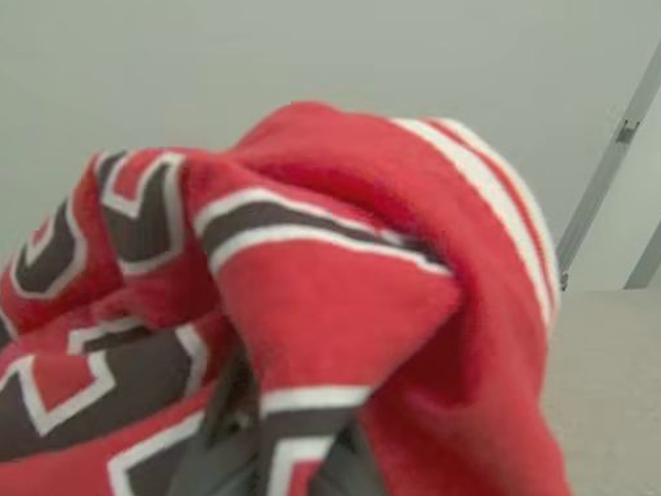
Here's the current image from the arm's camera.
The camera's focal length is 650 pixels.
The point at (474, 13) and the point at (652, 309): which of them is farther from the lens? the point at (474, 13)
I want to know how far the point at (284, 17) is from the camera. approximately 63.0 cm
Find the depth of the point at (512, 77). approximately 88.9 cm
How much farther than the point at (329, 51) is the point at (545, 113) from the camera? approximately 29.5 cm
Depth reading at the point at (632, 329)? approximately 51.6 cm
Give an estimate of the distance between the point at (284, 17) and the point at (652, 309). approximately 43.0 cm
